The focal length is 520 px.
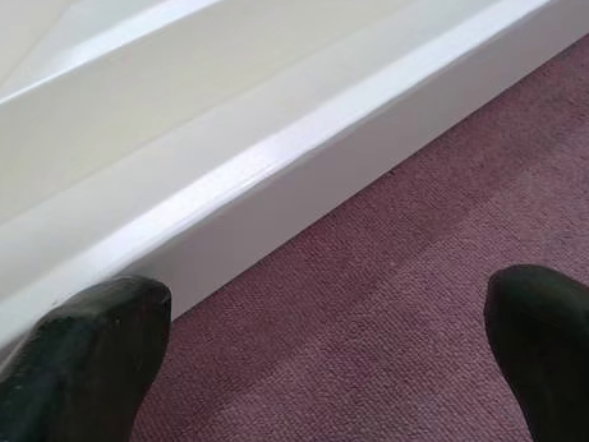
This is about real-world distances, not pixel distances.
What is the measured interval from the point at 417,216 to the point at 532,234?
38 millimetres

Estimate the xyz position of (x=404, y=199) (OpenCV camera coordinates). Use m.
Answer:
(0.036, -0.007, 0.174)

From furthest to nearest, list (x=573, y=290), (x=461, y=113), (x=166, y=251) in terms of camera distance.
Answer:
(x=461, y=113) → (x=166, y=251) → (x=573, y=290)

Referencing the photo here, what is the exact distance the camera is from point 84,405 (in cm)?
6.3

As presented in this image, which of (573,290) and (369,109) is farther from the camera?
(369,109)

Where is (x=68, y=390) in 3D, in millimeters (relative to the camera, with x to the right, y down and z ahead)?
(-27, 20, 60)

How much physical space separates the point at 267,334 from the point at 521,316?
0.07 metres

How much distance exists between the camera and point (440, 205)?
17.4cm

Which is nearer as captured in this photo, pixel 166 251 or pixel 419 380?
pixel 166 251

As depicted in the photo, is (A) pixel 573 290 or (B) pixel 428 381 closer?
(A) pixel 573 290

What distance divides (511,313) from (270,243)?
6.1cm

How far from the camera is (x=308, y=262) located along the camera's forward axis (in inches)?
6.20

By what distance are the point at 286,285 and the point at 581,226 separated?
3.98 inches

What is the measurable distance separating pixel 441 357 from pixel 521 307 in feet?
0.21

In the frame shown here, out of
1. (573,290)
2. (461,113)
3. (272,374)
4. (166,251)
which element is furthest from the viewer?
(461,113)

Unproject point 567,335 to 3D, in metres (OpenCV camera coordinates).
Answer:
(0.039, 0.016, 0.075)

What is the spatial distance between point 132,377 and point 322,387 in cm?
7.0

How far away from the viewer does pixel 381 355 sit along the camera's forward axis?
144mm

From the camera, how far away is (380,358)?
0.471 ft

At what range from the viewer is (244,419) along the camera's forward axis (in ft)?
0.43

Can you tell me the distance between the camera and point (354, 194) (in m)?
0.17

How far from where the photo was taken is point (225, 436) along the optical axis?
0.13 meters

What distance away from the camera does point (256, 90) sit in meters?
0.17
